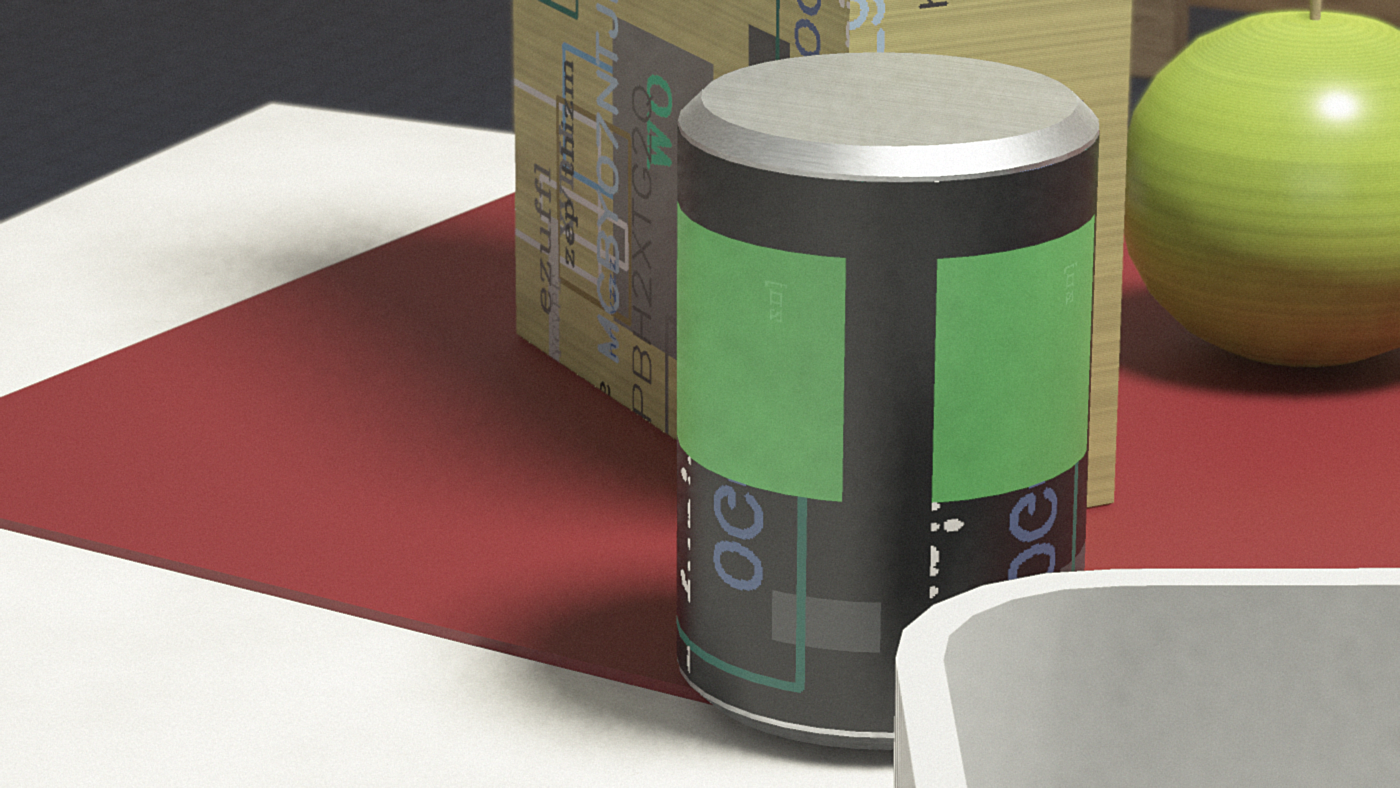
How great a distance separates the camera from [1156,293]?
0.95 metres

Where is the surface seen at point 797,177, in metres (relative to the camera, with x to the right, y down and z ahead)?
(0.016, -0.037, 0.722)

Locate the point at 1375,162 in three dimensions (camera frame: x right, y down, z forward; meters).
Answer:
(0.145, -0.050, 0.919)

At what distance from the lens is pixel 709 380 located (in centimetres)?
74.7

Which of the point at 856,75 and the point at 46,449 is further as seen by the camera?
the point at 46,449

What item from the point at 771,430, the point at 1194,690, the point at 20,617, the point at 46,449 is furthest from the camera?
the point at 46,449

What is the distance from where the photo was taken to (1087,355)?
75.5 centimetres

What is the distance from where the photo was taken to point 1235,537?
0.86 metres

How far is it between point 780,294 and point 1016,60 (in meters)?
0.12

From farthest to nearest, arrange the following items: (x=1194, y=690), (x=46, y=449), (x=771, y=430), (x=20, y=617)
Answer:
1. (x=46, y=449)
2. (x=20, y=617)
3. (x=771, y=430)
4. (x=1194, y=690)

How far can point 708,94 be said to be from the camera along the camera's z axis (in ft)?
2.47

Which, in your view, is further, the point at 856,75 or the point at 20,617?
the point at 20,617

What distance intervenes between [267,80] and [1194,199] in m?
3.42

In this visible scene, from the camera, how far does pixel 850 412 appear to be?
2.400 feet

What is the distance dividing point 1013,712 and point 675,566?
0.16 meters

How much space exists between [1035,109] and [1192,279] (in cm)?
20.1

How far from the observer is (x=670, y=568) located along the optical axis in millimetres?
840

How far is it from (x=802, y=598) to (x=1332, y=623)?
100 millimetres

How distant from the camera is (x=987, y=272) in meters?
0.73

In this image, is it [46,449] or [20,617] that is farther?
[46,449]

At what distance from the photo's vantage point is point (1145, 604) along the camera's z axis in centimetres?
68.9

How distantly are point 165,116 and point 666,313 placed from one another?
329.9 centimetres

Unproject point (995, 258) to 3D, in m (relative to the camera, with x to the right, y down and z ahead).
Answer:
(0.050, -0.023, 0.726)
